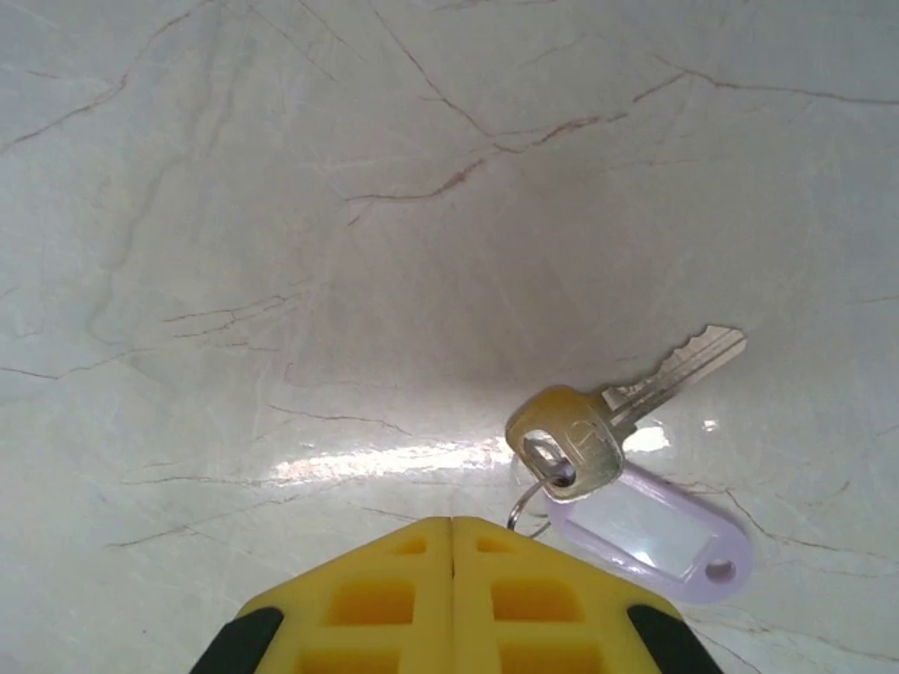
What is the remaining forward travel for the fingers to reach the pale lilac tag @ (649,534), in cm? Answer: 2.5 centimetres
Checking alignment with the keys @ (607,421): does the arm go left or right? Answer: Right
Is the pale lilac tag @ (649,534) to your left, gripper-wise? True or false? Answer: False
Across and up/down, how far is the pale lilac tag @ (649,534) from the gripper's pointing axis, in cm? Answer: Right: 4.5 centimetres / down: 2.2 centimetres
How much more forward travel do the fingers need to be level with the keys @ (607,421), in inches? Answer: 1.3 inches
